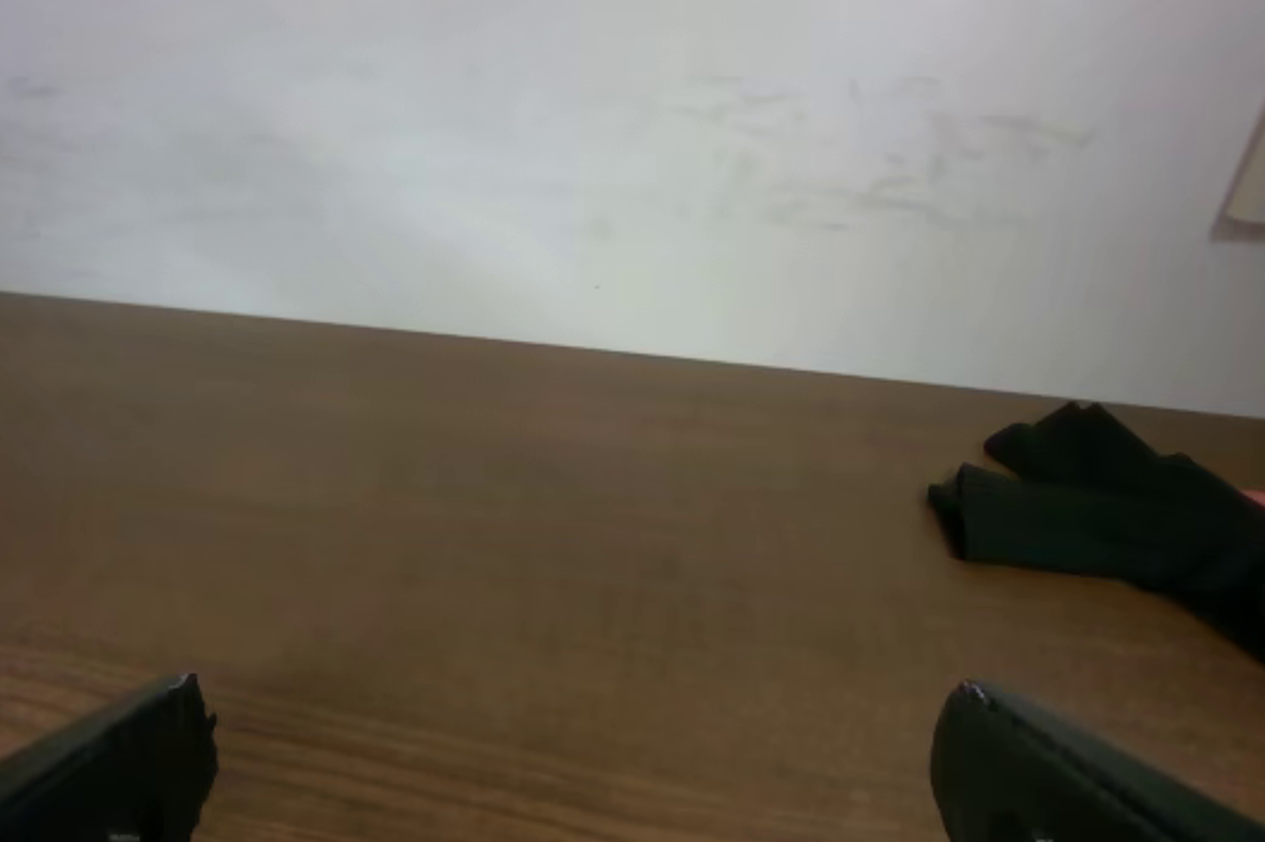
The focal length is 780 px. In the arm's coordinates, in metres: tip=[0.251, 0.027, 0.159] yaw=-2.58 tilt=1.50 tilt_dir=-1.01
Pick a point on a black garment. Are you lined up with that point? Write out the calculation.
Black garment: at (1121, 520)
Where the gripper would land if lowered straight down: below the picture
Gap right in the picture ≈ 0.292 m
Gap up in the picture ≈ 0.272 m
Picture right, in the arm's axes = (cos(yaw), sin(yaw)) = (cos(-2.58), sin(-2.58)) = (-0.846, -0.533)
Picture up, in the arm's axes = (-sin(yaw), cos(yaw)) = (0.533, -0.846)
Move = gap right × picture right + gap up × picture up = 0.292 × (-0.846, -0.533) + 0.272 × (0.533, -0.846) = (-0.102, -0.386) m
Goal = tip + move = (0.251, 0.027) + (-0.102, -0.386) = (0.149, -0.359) m
Distance to move = √((-0.102)² + (-0.386)²) = 0.399 m
Lined up (within 0.02 m)? 0.399 ≥ 0.02, so no
